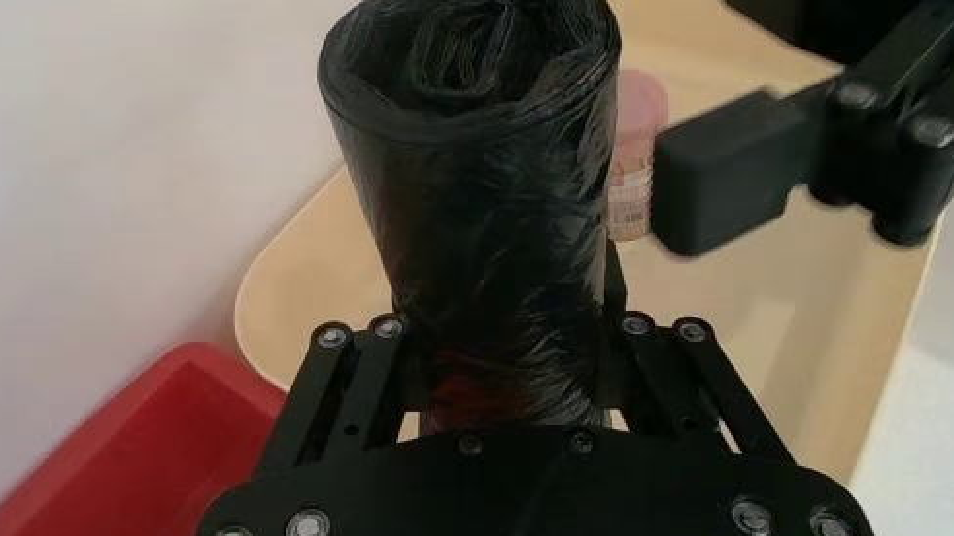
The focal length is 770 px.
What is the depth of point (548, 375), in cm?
14.5
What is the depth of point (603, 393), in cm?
15.2
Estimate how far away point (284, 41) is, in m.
0.330
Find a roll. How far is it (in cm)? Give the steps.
Pixel: (484, 208)
Edge pixels: (358, 193), (607, 193)
Size in pixels = 607 - 358 = 249 px
Real size: about 4.0 cm
Depth = focal length * real size / size in pixels = 770 * 4.0 / 249 = 12.4 cm
